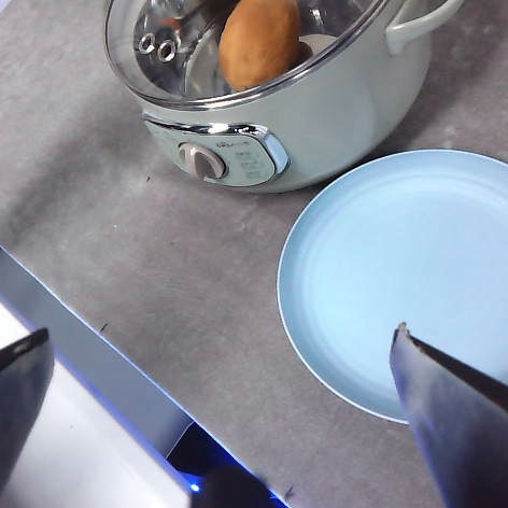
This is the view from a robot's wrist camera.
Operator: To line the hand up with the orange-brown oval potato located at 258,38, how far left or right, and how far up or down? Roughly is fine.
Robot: right: 1 inch, up: 3 inches
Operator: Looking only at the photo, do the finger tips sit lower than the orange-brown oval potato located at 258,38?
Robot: yes
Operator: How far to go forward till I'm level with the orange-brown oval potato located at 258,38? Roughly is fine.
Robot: approximately 12 inches
